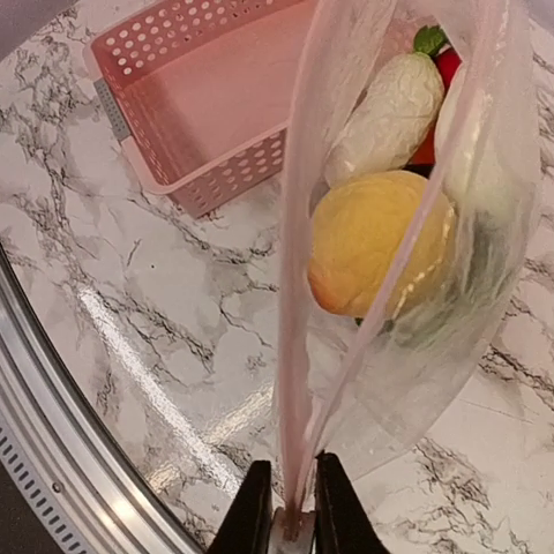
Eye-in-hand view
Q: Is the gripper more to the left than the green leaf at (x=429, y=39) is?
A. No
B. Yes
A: B
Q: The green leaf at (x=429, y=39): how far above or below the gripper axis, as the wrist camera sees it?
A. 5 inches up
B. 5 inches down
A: A
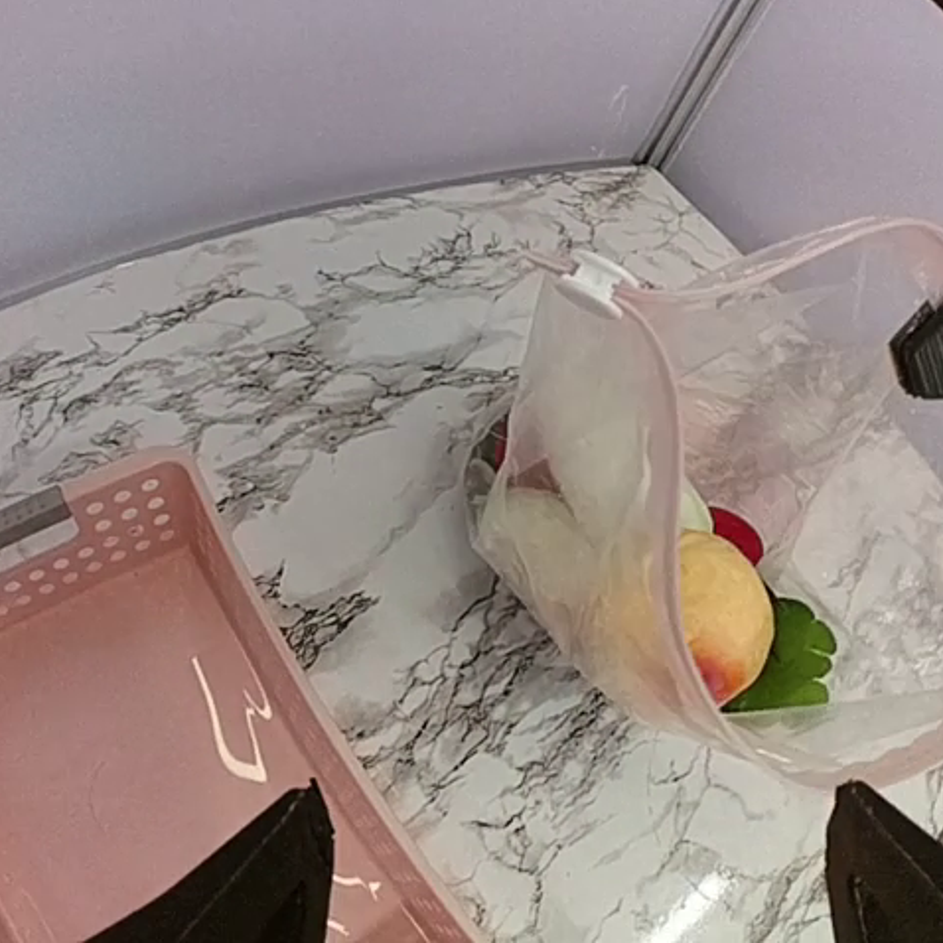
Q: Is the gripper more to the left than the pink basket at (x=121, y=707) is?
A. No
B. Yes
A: A
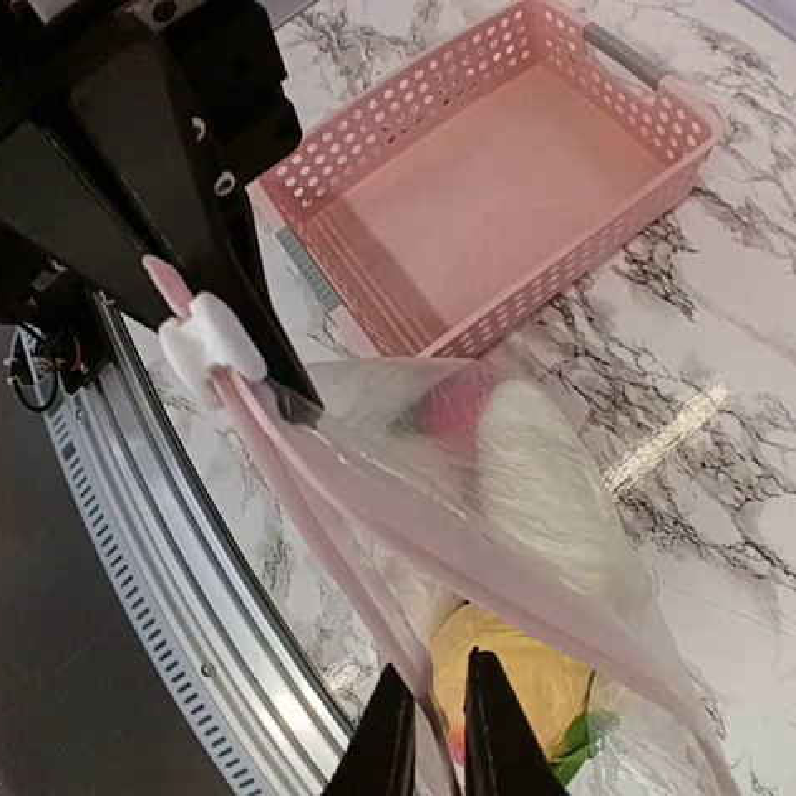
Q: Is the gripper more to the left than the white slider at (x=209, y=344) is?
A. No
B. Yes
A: A
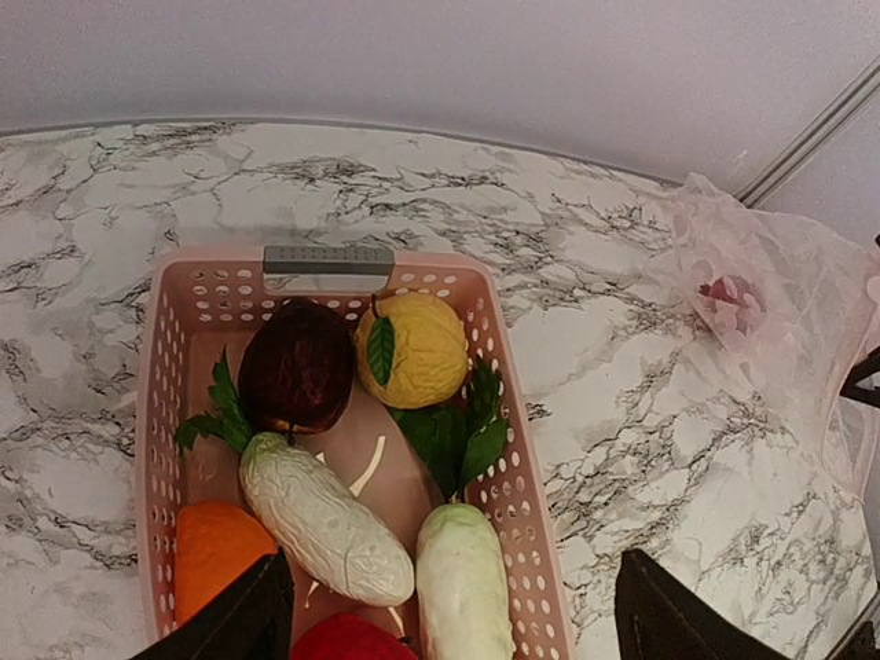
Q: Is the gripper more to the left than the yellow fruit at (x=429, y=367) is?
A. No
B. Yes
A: A
